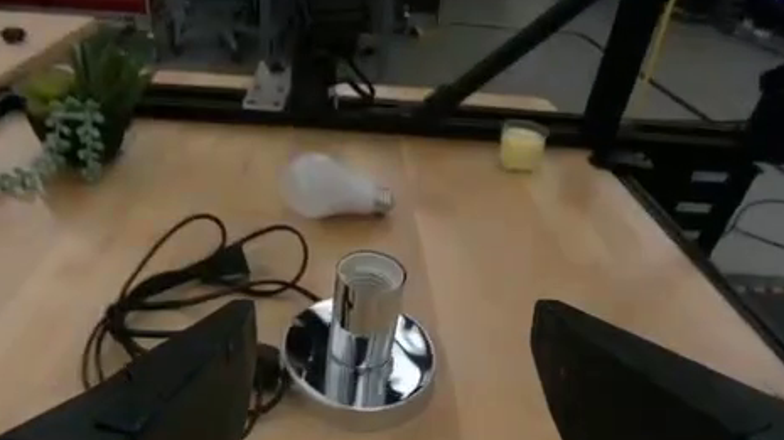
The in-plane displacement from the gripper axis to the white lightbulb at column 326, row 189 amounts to 29 mm left and 75 mm down.
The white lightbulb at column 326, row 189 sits 379 mm from the gripper's fingertips.
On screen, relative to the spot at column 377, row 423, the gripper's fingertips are higher.
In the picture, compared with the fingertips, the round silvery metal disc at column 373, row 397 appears lower.
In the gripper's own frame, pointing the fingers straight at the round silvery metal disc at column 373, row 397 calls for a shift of 5 mm right and 142 mm down.
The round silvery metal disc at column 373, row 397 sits 220 mm from the gripper's fingertips.
